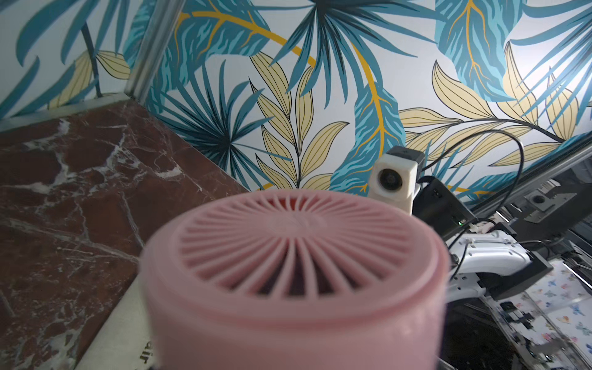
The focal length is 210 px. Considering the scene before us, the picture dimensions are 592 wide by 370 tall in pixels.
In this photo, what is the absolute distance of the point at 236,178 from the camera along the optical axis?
709 millimetres

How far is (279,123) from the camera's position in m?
0.608

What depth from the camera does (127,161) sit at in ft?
1.384

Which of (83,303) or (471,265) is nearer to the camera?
(83,303)

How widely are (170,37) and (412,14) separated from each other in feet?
1.905

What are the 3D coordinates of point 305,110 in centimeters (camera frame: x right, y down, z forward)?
(2.7, -19.5, 58.6)

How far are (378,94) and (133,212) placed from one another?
1.996 feet

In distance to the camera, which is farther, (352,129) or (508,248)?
(352,129)

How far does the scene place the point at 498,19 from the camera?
1.521 feet

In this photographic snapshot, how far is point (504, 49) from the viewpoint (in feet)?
1.614

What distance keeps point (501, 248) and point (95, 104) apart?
848 millimetres

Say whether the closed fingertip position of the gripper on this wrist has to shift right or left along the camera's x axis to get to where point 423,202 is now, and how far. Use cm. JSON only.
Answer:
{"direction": "right", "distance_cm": 15.7}

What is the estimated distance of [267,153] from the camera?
65.9 centimetres

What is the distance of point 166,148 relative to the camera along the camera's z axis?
515 mm

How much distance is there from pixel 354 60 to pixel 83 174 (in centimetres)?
60.1

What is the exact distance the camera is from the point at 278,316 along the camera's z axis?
4.7 centimetres

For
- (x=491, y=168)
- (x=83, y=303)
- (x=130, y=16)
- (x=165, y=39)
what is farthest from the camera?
(x=491, y=168)

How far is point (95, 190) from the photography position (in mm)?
350

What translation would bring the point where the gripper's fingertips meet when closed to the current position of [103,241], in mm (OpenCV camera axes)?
(-293, 31, 220)

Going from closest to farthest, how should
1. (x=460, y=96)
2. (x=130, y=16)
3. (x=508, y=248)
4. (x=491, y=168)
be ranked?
(x=508, y=248) < (x=130, y=16) < (x=460, y=96) < (x=491, y=168)

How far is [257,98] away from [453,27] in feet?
1.616

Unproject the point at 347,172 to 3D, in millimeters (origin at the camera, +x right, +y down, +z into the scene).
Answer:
(169, -35, 679)

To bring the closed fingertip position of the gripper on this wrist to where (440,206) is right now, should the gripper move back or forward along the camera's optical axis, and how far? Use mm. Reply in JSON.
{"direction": "forward", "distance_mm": 146}

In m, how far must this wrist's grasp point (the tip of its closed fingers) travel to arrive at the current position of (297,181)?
0.612

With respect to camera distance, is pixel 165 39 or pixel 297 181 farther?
pixel 297 181

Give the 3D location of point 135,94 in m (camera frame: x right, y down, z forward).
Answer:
(-0.436, -0.229, 0.564)

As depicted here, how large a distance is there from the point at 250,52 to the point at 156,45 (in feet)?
0.759
